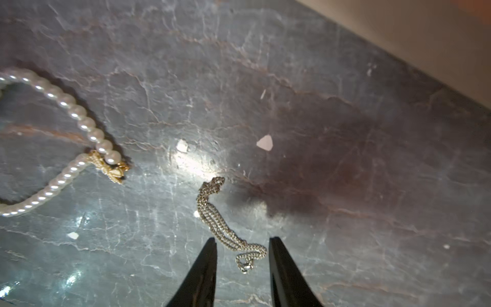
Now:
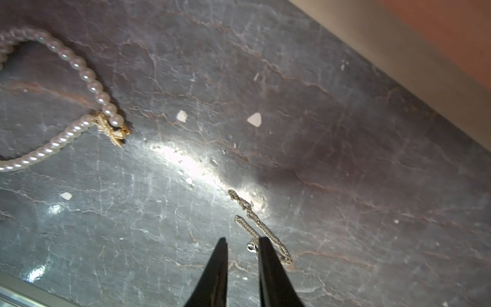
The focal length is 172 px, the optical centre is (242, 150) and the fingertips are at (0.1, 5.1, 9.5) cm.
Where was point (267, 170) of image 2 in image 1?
[283, 198]
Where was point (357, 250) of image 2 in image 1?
[397, 280]
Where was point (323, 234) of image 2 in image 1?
[355, 264]
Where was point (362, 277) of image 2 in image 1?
out of view
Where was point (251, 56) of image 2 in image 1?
[255, 71]
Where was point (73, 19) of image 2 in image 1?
[56, 54]
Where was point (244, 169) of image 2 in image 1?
[258, 198]
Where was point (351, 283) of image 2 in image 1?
out of view
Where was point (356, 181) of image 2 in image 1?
[393, 203]
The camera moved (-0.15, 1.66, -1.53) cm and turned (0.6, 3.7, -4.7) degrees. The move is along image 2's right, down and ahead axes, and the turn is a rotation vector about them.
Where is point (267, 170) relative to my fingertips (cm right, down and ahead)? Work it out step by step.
Match in image 1: (283, 198)
Lens distortion: small
Without the rotation = (283, 198) rotated by (-0.6, -3.7, 4.7) degrees = (267, 202)
Shift in y = 202 - 170 = 32 px
Pixels from centre = 202 - 150 = 52 px
Depth = (focal length * move down - pixels from centre * move ahead) / shift = (172 * 1.66 - 52 * (-1.53)) / 32 = (285.52 - (-79.56)) / 32 = 365.08 / 32 = 11.4 cm
Right of the camera = (x - centre x) * depth / focal length = (267 - 242) * 11.4 / 172 = 1.7 cm
Down from the camera = (y - centre y) * depth / focal length = (170 - 150) * 11.4 / 172 = 1.3 cm
Offset = (right, down, depth) - fingertips = (1.7, 1.3, 11.4) - (0.1, 5.1, 9.5) = (1.6, -3.8, 1.9) cm
Between the fingers? no
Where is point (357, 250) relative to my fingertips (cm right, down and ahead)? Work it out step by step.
Match in image 1: (397, 280)
Lens distortion: small
Without the rotation = (397, 280) rotated by (-0.6, -3.7, 4.7) degrees = (369, 287)
Shift in y = 287 - 250 = 37 px
Pixels from centre = 287 - 150 = 137 px
Depth = (focal length * move down - pixels from centre * move ahead) / shift = (172 * 1.66 - 137 * (-1.53)) / 37 = (285.52 - (-209.61)) / 37 = 495.13 / 37 = 13.4 cm
Right of the camera: about 9.0 cm
Down from the camera: about 7.3 cm
Offset = (right, down, depth) - fingertips = (9.0, 7.3, 13.4) - (0.1, 5.1, 9.5) = (8.9, 2.2, 3.9) cm
Between the fingers? no
